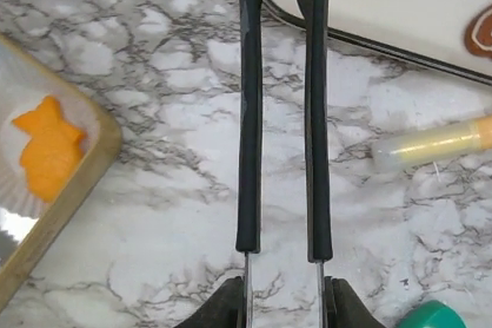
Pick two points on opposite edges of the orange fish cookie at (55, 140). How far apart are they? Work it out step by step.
Real size ≈ 3.9 cm
Endpoints: (23, 168), (73, 126)
Size in the image = sqrt((73 - 23)^2 + (168 - 126)^2) = 65 px
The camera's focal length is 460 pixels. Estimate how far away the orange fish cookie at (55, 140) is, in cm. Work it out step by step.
Distance = focal length * real size / size in the image = 460 * 3.9 / 65 = 27.6 cm
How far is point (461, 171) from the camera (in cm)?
35.3
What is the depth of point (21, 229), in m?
0.29
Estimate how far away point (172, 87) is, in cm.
30.6
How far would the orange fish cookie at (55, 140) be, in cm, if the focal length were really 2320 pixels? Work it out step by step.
Distance = focal length * real size / size in the image = 2320 * 3.9 / 65 = 139.2 cm
